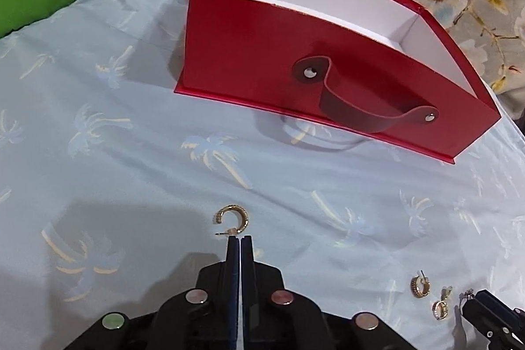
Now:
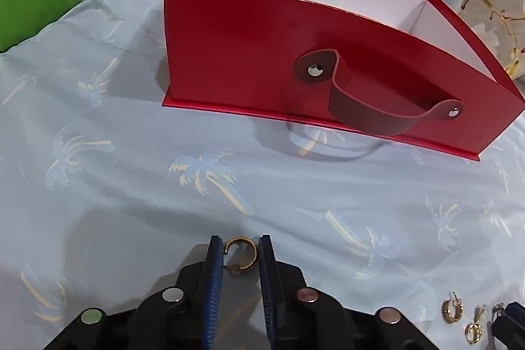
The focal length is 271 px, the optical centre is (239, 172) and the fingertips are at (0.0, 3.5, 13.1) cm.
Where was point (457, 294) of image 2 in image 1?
[425, 273]
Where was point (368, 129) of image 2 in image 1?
[352, 127]
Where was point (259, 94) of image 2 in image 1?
[260, 89]
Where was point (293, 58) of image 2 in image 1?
[292, 61]
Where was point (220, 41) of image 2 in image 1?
[231, 42]
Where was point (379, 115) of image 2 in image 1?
[362, 114]
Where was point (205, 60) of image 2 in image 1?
[217, 56]
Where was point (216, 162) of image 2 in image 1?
[221, 144]
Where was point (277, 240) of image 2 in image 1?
[270, 210]
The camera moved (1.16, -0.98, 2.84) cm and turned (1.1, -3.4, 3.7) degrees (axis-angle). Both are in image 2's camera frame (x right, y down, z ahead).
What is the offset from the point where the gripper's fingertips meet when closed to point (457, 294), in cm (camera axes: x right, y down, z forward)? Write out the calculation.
Same point in image 1: (425, 273)
Lens distortion: too large to triangulate
Estimated depth ≈ 12.3 cm
Right of the camera ≈ 14.6 cm
Down from the camera ≈ 8.1 cm
Offset = (right, down, depth) - fingertips = (14.6, 8.1, 12.3) - (0.0, 3.5, 13.1) = (14.6, 4.6, -0.8) cm
Between the fingers? no
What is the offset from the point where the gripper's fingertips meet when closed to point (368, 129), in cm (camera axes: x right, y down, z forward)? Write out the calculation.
Same point in image 1: (352, 127)
Lens distortion: too large to triangulate
Estimated depth ≈ 15.6 cm
Right of the camera ≈ 8.2 cm
Down from the camera ≈ -2.7 cm
Offset = (right, down, depth) - fingertips = (8.2, -2.7, 15.6) - (0.0, 3.5, 13.1) = (8.2, -6.2, 2.5) cm
Between the fingers? no
